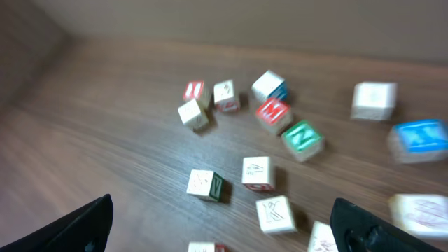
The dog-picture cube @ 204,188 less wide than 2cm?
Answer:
No.
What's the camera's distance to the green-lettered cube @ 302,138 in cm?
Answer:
Roughly 24.3cm.
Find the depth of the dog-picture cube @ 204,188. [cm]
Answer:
Roughly 25.9cm.
